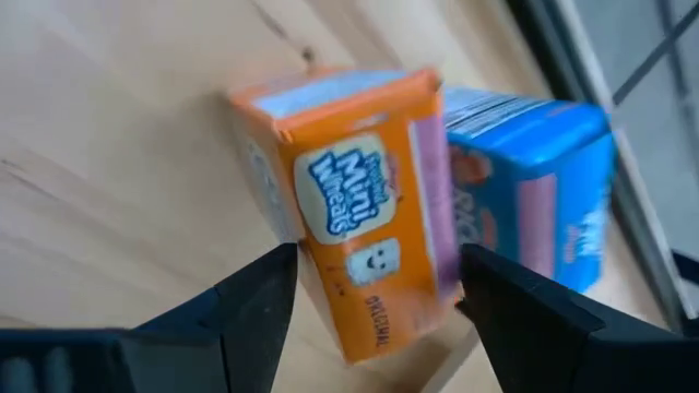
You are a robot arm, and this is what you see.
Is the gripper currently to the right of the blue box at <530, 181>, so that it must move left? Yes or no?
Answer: No.
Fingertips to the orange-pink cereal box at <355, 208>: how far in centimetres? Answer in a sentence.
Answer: The straight-line distance between the gripper tips and the orange-pink cereal box at <355, 208> is 3 cm.
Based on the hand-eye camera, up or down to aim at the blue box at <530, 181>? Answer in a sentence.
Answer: In image space, the end effector points at the blue box at <530, 181> after moving up.
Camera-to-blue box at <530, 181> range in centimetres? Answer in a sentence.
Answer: The camera is separated from the blue box at <530, 181> by 11 cm.
